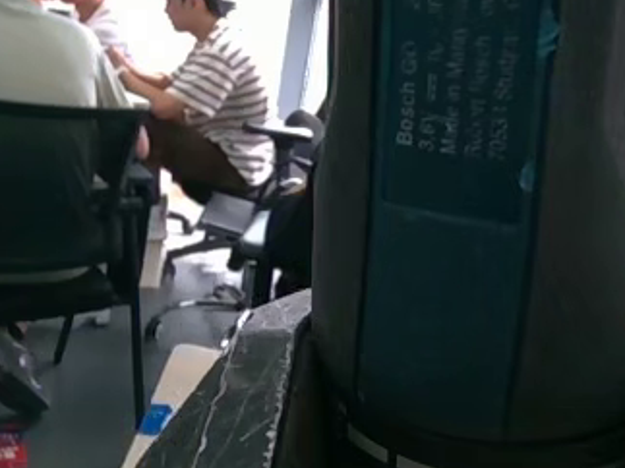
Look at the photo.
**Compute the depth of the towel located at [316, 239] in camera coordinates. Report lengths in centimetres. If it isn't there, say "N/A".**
N/A

**Work out how far the screwdriver located at [507, 153] is from the camera's viewpoint. Report lengths in centimetres. If it isn't there, say "N/A".**
Approximately 6.1 cm

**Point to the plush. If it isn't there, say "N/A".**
N/A

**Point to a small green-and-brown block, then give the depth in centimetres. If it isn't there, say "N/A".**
N/A

